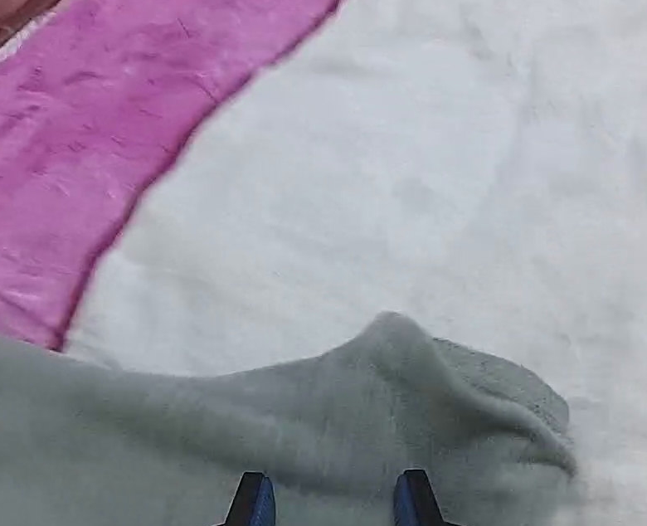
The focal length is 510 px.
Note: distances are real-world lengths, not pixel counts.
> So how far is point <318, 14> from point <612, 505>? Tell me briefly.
Close to 291 mm.
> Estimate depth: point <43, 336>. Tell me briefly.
Estimated at 179 mm.
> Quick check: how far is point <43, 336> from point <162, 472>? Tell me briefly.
About 90 mm.
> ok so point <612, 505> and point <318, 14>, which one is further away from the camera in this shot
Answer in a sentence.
That would be point <318, 14>.
